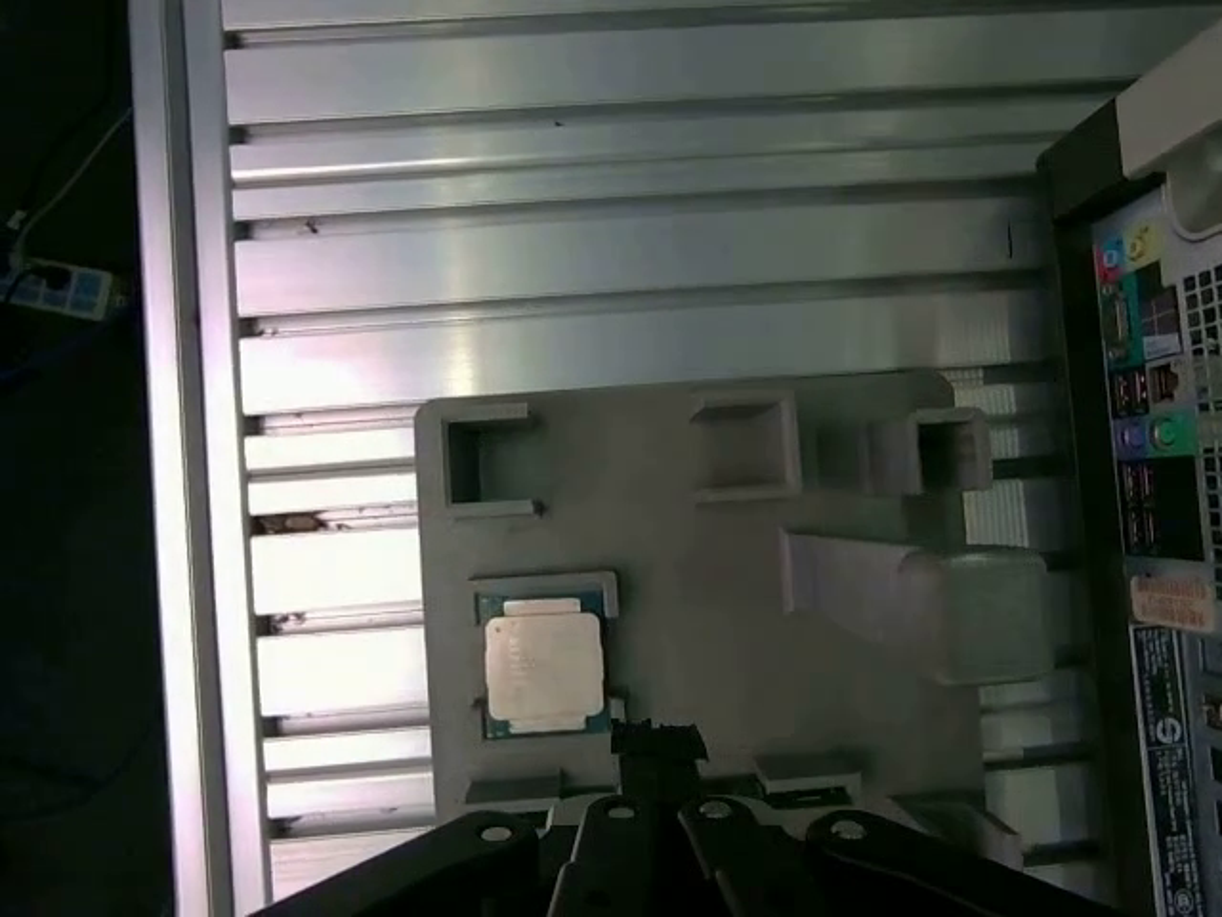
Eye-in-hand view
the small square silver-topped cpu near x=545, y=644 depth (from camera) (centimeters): 28.1
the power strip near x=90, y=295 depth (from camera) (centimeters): 108.3
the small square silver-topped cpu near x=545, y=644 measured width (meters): 0.043
